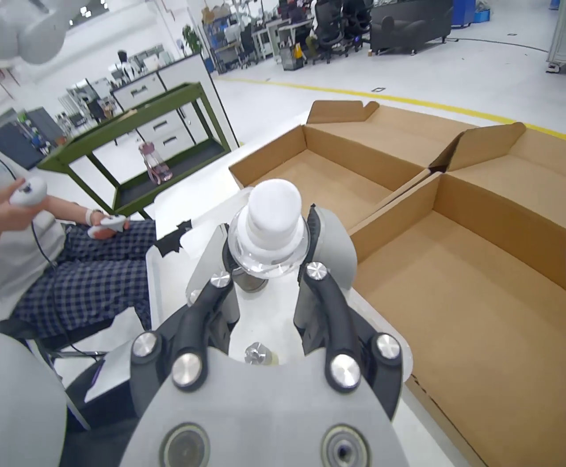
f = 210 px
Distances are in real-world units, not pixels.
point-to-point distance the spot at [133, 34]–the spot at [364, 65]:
518 cm
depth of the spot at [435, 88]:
185 cm
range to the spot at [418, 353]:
21 cm
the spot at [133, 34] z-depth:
449 cm
